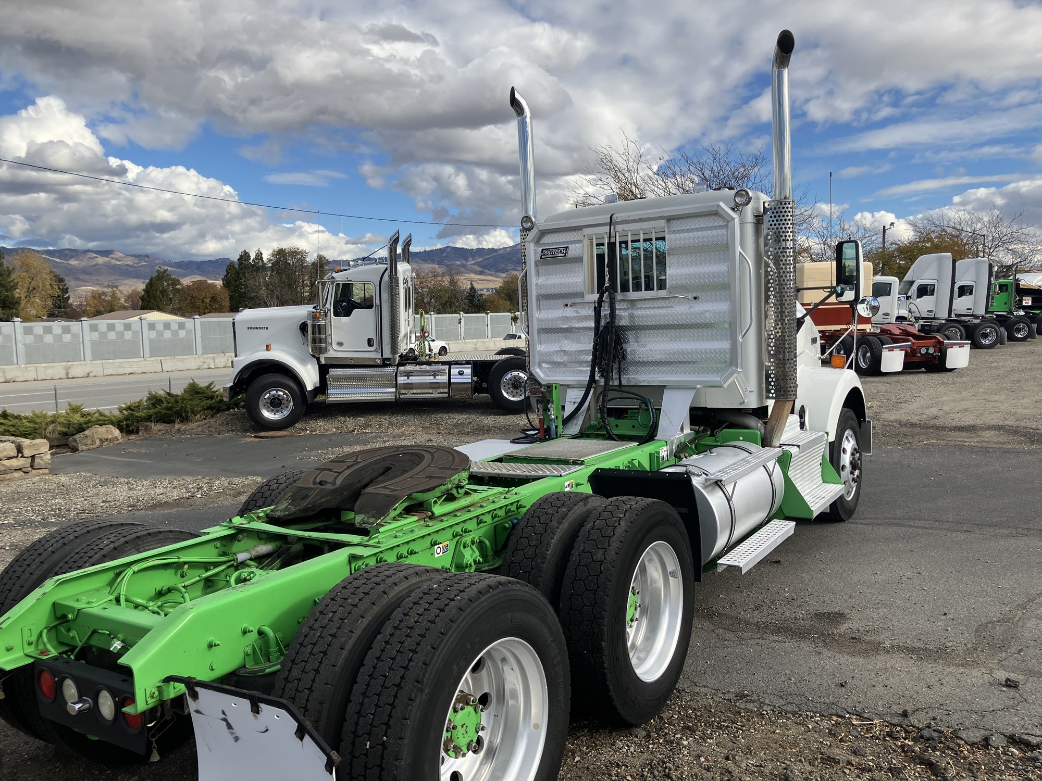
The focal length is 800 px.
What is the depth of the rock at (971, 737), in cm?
347.3
